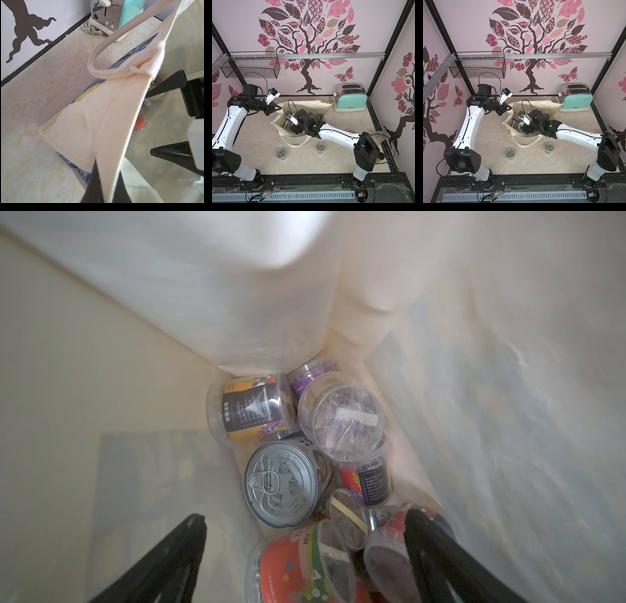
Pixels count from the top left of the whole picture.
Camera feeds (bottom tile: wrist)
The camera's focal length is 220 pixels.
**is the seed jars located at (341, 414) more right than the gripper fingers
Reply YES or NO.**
YES

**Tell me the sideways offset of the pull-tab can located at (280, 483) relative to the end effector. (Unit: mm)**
25mm to the left

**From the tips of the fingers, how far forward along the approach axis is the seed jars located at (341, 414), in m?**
0.107m

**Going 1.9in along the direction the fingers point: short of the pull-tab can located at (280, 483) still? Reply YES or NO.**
YES

